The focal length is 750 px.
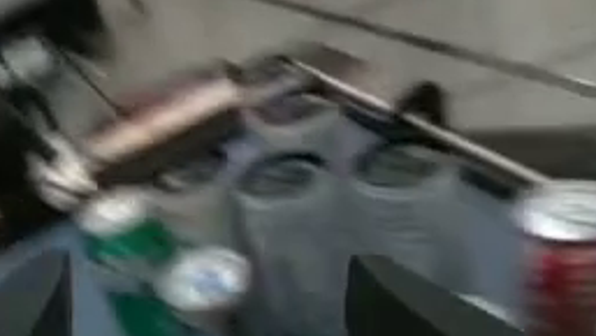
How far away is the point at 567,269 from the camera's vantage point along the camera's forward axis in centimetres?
40.9

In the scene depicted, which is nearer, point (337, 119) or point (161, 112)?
point (337, 119)

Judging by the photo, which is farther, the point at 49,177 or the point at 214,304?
the point at 49,177

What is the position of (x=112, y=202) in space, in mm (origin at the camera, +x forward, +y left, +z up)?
(548, 139, -26)

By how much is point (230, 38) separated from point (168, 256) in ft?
10.93

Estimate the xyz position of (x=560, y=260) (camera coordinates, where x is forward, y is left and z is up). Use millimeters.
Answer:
(409, -129, -47)

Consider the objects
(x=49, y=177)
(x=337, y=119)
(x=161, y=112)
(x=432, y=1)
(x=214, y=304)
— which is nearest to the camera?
(x=214, y=304)

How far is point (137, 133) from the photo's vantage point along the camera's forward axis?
3.076 ft

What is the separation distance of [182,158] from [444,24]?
2573mm

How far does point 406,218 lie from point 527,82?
2.36 metres

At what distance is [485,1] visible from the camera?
336.1cm

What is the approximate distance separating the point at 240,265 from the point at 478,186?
12.35 inches

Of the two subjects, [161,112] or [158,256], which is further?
[161,112]

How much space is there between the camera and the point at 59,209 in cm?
80.5

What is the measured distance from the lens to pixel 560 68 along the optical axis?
2.69m

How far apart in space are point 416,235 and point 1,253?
0.52 metres

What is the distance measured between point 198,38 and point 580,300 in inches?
143.45

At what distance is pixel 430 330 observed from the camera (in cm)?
9.1

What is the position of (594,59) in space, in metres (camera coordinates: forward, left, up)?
(2.670, -0.956, 0.361)

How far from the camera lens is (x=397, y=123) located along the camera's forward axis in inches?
30.79

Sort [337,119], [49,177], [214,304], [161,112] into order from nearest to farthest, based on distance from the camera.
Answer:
[214,304] < [337,119] < [49,177] < [161,112]

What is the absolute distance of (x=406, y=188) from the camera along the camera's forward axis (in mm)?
425

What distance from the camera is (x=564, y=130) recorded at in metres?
1.22
